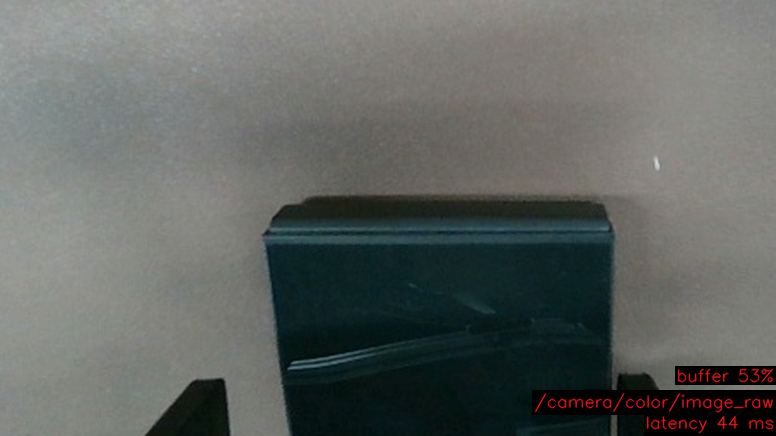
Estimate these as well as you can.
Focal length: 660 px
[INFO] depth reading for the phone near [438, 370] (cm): 13.7
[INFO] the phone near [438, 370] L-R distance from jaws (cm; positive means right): 0.5
